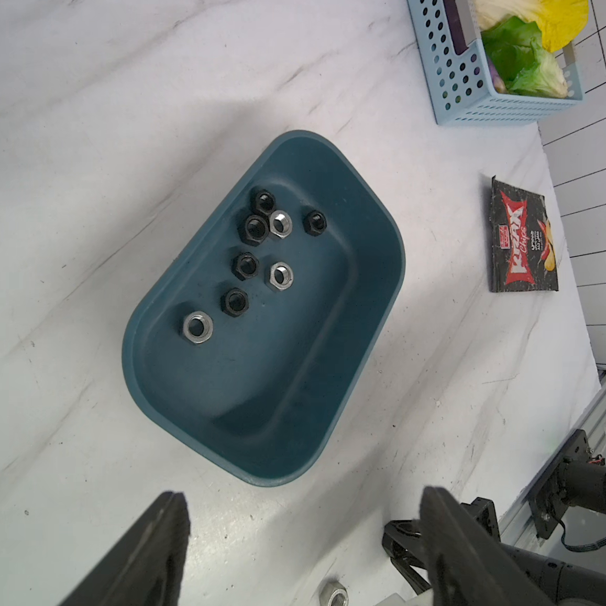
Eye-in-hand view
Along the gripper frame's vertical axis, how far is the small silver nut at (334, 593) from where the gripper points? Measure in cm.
Go 28.1 centimetres down.
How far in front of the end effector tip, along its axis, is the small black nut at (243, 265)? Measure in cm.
I'd say 22.9 centimetres.
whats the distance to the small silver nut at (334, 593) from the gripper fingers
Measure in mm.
305 millimetres, roughly.
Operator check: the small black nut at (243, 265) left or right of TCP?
It's left for the small black nut at (243, 265).
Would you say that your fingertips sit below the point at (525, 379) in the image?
Yes.
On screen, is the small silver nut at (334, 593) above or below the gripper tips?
The small silver nut at (334, 593) appears below the gripper tips in the picture.
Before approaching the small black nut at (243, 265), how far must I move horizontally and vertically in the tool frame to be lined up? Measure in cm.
Move the gripper 4.4 centimetres left and 2.4 centimetres down.
